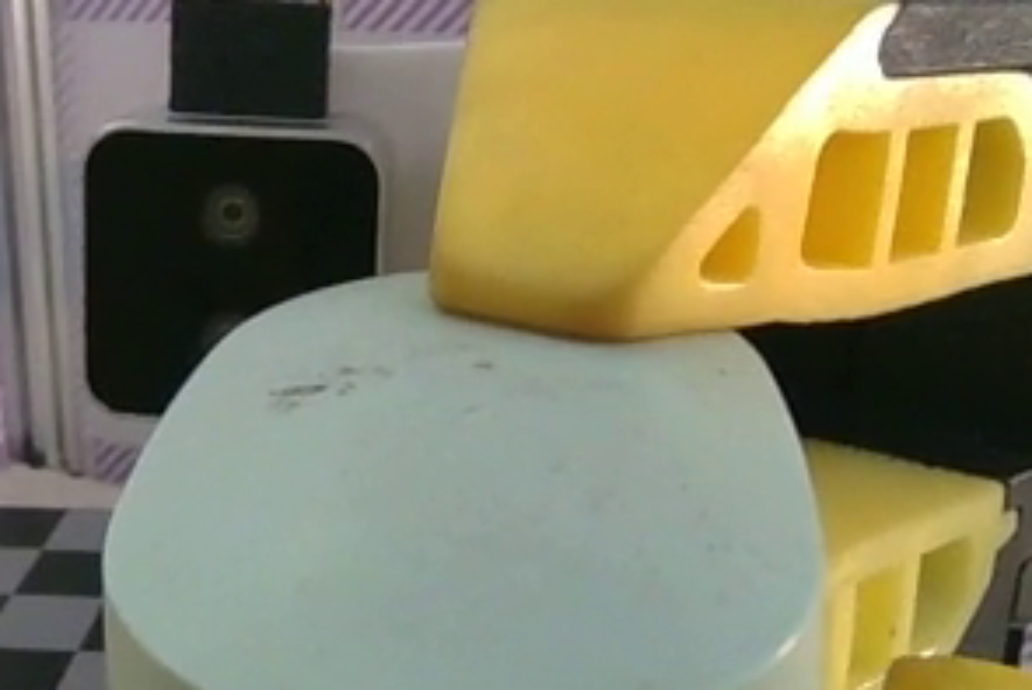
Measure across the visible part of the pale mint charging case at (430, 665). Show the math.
Actual span: about 3.5 cm
Opposite edges: (110, 665), (823, 665)
Span in pixels = 823 - 110 = 713 px
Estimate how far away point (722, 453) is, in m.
0.076
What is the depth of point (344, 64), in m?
0.194
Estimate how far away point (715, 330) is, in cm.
9.6
